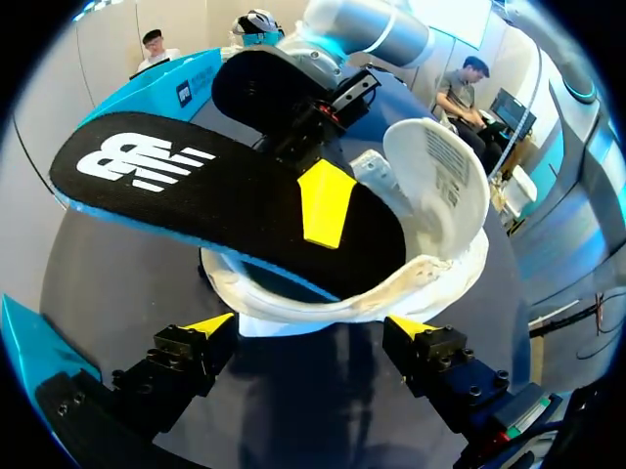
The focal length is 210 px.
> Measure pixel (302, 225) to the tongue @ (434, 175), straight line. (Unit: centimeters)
8.0 centimeters
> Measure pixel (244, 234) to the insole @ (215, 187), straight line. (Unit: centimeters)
2.2 centimeters
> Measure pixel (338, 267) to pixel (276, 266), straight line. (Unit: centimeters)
3.1 centimeters
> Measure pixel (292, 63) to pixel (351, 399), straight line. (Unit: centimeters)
28.1 centimeters
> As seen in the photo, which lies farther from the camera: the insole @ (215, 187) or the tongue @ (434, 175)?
the tongue
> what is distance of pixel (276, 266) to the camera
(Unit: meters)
0.077 meters
